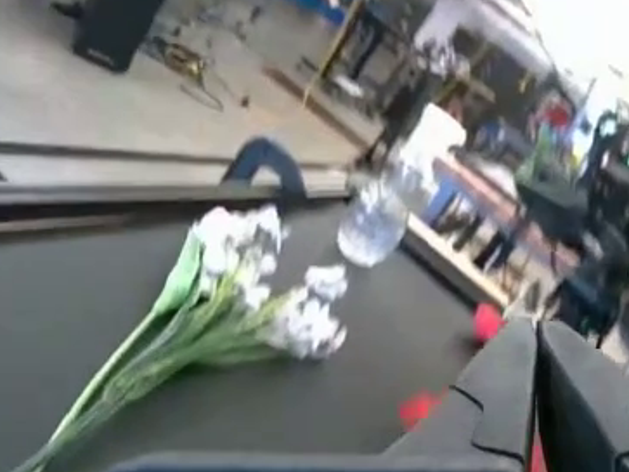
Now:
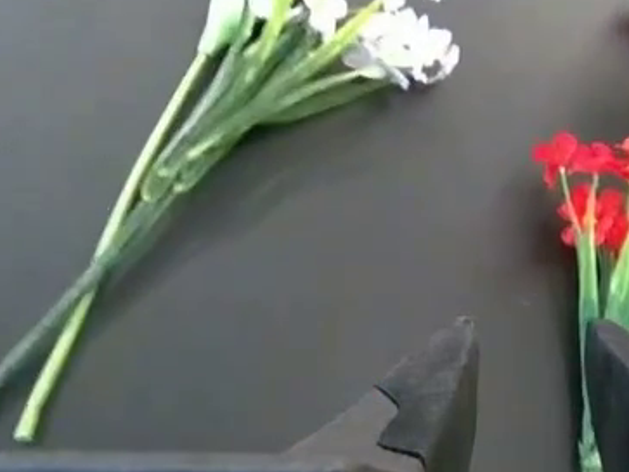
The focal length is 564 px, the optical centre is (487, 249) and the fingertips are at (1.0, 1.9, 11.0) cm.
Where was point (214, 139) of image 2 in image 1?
[168, 363]
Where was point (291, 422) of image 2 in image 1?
out of view
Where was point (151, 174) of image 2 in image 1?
[112, 381]
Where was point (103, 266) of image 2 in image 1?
[60, 443]
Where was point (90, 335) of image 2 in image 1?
out of view
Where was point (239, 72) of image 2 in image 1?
[187, 324]
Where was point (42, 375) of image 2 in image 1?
out of view
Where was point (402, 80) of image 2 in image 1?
[301, 351]
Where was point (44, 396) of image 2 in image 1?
out of view
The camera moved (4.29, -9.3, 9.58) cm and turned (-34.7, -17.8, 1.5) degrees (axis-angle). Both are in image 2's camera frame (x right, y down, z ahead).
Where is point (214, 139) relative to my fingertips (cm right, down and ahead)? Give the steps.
In image 1: (168, 363)
Lens distortion: small
With the camera's turn undone = (168, 363) rotated by (34.7, 17.8, -1.5) degrees = (361, 17)
Disparity in x = 361 - 214 = 147 px
Pixels from centre = 361 - 487 = -126 px
Depth = (focal length × move right - pixels from centre × move ahead) / disparity = (564 × 4.29 - (-126) × 9.58) / 147 = (2419.56 - (-1207.08)) / 147 = 3626.64 / 147 = 24.7 cm
Right of the camera = (x - centre x) × depth / focal length = (214 - 487) × 24.7 / 564 = -12.0 cm
Down from the camera = (y - centre y) × depth / focal length = (139 - 249) × 24.7 / 564 = -4.8 cm
Offset = (right, down, depth) - fingertips = (-12.0, -4.8, 24.7) - (1.0, 1.9, 11.0) = (-13.0, -6.7, 13.7) cm
If I closed now, would that point be between the fingertips? no
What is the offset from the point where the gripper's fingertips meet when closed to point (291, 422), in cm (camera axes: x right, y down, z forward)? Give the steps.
In image 1: out of view, so can't triangulate
Estimated depth ≈ 22.6 cm
Right of the camera = (x - centre x) × depth / focal length = (291 - 487) × 22.6 / 564 = -7.9 cm
Down from the camera = (y - centre y) × depth / focal length = (422 - 249) × 22.6 / 564 = 6.9 cm
Offset = (right, down, depth) - fingertips = (-7.9, 6.9, 22.6) - (1.0, 1.9, 11.0) = (-8.9, 5.0, 11.6) cm
If I closed now, would that point be between the fingertips? no
